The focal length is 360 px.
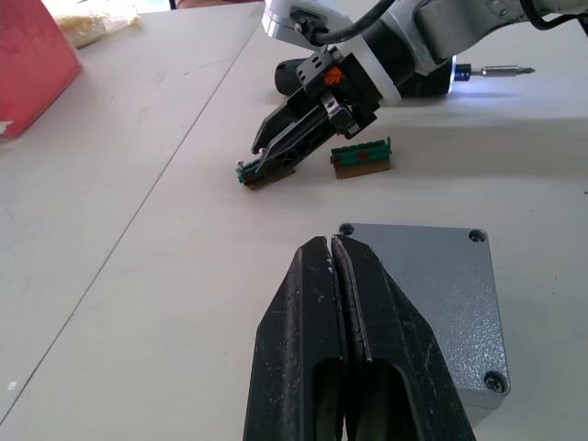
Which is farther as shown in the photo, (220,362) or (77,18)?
(77,18)

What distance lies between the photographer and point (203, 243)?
27.3cm

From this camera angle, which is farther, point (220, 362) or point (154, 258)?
point (154, 258)

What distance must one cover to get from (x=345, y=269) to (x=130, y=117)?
1.373 ft

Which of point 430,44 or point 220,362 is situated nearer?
point 220,362

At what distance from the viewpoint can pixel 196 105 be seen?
0.410 m

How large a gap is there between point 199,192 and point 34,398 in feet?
0.590

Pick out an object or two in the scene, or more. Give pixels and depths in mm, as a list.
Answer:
- lid (423, 277): 154 mm
- electric screwdriver (495, 69): 328 mm

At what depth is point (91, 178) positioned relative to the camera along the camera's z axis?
35.7 centimetres

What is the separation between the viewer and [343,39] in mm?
226

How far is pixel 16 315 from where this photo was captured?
0.264 metres

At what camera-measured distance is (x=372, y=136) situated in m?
0.316

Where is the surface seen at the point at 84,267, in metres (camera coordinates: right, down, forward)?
(-0.164, 0.039, 0.282)

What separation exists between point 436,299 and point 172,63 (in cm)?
47.9

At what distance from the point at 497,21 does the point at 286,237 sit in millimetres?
197

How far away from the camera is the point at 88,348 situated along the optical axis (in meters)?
0.234

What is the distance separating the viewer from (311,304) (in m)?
0.066

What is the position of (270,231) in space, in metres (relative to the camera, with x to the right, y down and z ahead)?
(-0.017, 0.010, 0.267)
